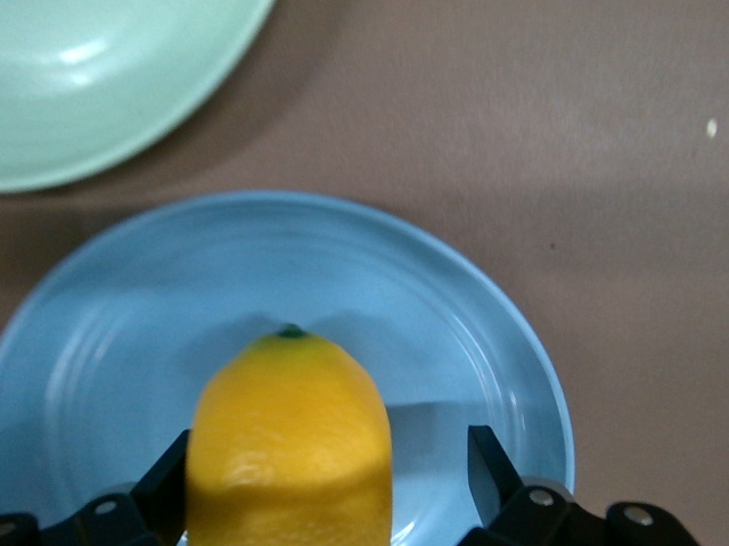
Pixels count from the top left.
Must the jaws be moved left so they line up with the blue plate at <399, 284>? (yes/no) no
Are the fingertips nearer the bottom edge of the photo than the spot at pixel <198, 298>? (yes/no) yes
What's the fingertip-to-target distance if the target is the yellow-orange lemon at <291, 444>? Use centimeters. 5.6
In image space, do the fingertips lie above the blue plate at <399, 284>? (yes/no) no
